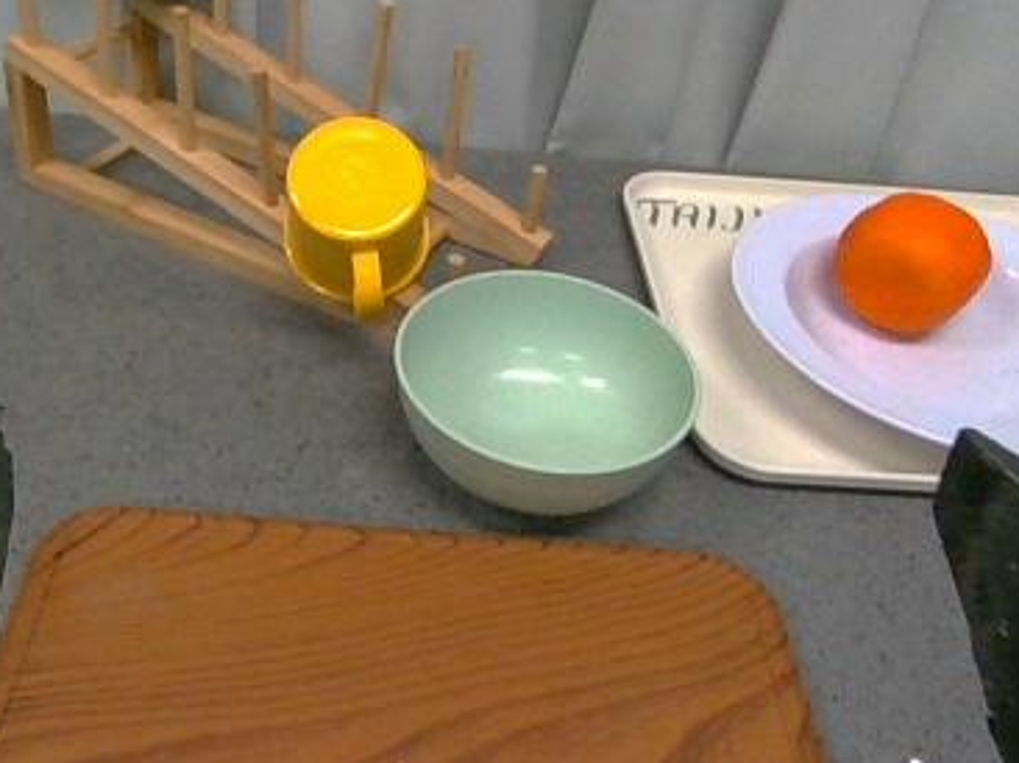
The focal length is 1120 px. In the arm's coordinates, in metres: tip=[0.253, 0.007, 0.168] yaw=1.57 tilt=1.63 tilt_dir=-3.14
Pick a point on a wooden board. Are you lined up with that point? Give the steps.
Wooden board: at (393, 730)
Where the gripper would land if it went straight down: below the picture
Gap right in the picture ≈ 0.009 m
Gap up in the picture ≈ 0.192 m
Picture right, in the arm's axes = (cos(yaw), sin(yaw)) = (cos(1.57), sin(1.57)) = (0.001, 1.000)
Picture up, in the arm's axes = (-sin(yaw), cos(yaw)) = (-1.000, 0.001)
Move = gap right × picture right + gap up × picture up = 0.009 × (0.001, 1.000) + 0.192 × (-1.000, 0.001) = (-0.192, 0.009) m
Target = tip + move = (0.253, 0.007) + (-0.192, 0.009) = (0.061, 0.016) m
Length of the move = √((-0.192)² + 0.009²) = 0.192 m
Lined up (within 0.02 m)? 0.192 ≥ 0.02, so no
